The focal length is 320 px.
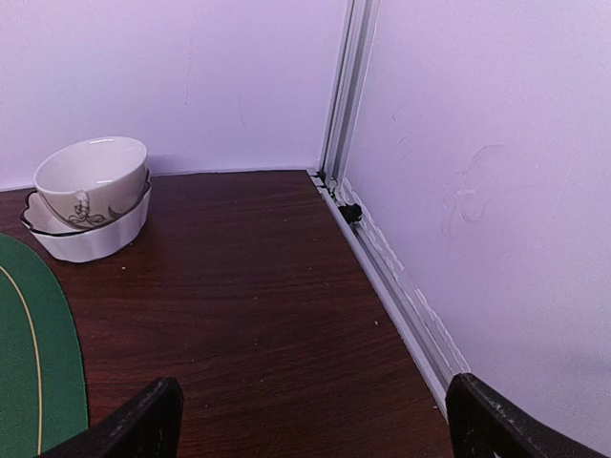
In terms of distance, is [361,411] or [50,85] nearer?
[361,411]

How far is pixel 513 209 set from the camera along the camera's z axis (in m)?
0.20

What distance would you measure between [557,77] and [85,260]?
396 mm

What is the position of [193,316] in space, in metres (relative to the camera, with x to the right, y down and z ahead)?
(-0.091, 0.069, 0.234)

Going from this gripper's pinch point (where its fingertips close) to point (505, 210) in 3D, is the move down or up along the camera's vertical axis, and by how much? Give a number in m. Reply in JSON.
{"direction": "up", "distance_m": 0.067}

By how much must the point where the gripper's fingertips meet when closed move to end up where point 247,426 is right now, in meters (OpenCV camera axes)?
(-0.041, 0.070, 0.081)

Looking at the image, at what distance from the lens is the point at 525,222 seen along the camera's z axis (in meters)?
0.19

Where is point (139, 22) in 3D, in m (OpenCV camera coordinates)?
(-0.197, -0.236, 0.287)

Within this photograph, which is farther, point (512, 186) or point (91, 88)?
point (91, 88)

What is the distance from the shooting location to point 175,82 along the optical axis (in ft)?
1.14

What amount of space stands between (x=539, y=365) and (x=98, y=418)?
0.30 m

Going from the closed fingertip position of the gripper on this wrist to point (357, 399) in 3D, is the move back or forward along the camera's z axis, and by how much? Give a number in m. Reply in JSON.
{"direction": "forward", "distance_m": 0.107}

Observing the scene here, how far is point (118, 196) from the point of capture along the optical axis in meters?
0.24

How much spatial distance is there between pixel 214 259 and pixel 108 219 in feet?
0.34

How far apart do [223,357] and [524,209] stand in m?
0.24

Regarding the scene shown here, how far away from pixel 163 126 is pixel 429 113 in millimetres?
316

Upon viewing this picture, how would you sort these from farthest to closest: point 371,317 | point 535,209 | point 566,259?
point 371,317, point 535,209, point 566,259

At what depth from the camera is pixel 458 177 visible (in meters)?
0.26

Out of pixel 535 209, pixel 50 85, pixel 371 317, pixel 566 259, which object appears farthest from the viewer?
pixel 50 85

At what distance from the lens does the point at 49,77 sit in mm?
279

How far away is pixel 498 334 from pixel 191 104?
414mm

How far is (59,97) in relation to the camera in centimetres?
29.9

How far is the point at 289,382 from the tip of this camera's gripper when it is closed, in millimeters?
124

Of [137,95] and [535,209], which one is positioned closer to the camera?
[535,209]

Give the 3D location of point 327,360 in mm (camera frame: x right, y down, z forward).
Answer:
(13, 97, 222)

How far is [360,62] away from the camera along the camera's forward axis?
0.38 meters

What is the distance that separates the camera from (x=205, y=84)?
1.184 feet
